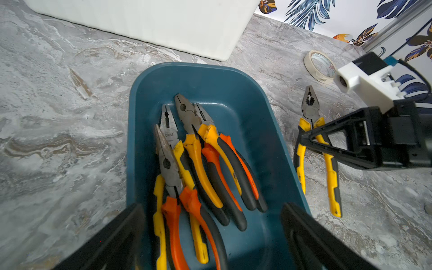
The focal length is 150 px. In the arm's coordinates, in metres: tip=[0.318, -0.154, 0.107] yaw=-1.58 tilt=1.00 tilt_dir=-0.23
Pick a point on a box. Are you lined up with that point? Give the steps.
Box: pixel (234, 93)
Spot straight below the gripper: (193, 213)
Offset right in the image ~ 0.053 m
Offset up in the image ~ 0.150 m
Image right, in the arm's axes = (cos(yaw), sin(yaw)) = (cos(-1.58), sin(-1.58)) = (-0.009, -1.000)
Image up, in the arm's axes = (-sin(yaw), cos(yaw)) = (1.000, -0.009)
Move = offset right * image right + offset up * image up = 0.053 * (-0.009, -1.000) + 0.150 * (1.000, -0.009) = (0.150, -0.054) m
Goal = tip + move = (0.318, -0.154) + (0.150, -0.054) = (0.468, -0.208) m
Length of the move = sqrt(0.150**2 + (-0.054)**2) = 0.159 m
Lined up (within 0.02 m)? 0.159 >= 0.02, so no
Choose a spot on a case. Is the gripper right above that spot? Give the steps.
Case: pixel (163, 23)
Spot straight below the gripper: (193, 213)
Offset right in the image ~ -0.063 m
Offset up in the image ~ 0.232 m
Image right, in the arm's axes = (cos(yaw), sin(yaw)) = (cos(-1.58), sin(-1.58)) = (-0.009, -1.000)
Image up, in the arm's axes = (-sin(yaw), cos(yaw)) = (1.000, -0.009)
Move = offset right * image right + offset up * image up = -0.063 * (-0.009, -1.000) + 0.232 * (1.000, -0.009) = (0.233, 0.061) m
Goal = tip + move = (0.318, -0.154) + (0.233, 0.061) = (0.551, -0.093) m
Length of the move = sqrt(0.233**2 + 0.061**2) = 0.241 m
Lined up (within 0.02 m)? 0.241 >= 0.02, so no
